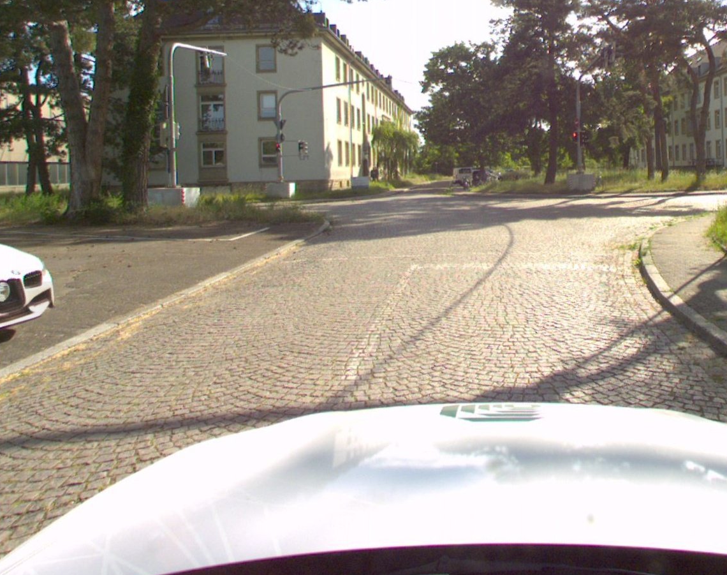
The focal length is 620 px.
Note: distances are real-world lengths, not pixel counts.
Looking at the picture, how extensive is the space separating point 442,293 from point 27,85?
1560 inches

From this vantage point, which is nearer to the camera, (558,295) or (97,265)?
(558,295)

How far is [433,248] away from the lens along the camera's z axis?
12.0 meters

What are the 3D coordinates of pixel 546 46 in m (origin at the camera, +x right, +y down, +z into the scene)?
(12.41, -16.00, 38.83)

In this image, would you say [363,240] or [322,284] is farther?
[363,240]

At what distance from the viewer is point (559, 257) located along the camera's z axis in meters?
10.3

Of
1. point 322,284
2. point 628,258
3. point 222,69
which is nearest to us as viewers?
point 322,284

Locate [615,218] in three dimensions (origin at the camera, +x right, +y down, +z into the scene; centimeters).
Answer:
(741, -189, 1720)

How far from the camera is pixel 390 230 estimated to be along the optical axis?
54.0 feet

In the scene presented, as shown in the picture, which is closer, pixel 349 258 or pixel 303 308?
pixel 303 308

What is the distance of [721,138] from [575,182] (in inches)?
1723

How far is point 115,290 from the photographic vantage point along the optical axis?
9.45 metres

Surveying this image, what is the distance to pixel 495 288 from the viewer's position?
7.83 meters

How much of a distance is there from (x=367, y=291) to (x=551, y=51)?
3305cm

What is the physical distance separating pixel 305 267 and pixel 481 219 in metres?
8.88

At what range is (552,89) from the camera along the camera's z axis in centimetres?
3816

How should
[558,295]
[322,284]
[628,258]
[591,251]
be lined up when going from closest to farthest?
[558,295], [322,284], [628,258], [591,251]

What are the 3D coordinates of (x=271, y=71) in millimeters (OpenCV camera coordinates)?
(-6725, -15785, 46022)

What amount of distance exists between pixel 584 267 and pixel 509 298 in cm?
277

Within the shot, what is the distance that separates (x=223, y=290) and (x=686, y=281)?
6.36 meters

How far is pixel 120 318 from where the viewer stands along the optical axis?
803 centimetres

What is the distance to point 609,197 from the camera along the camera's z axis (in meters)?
28.1

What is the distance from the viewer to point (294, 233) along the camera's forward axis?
16.6 metres
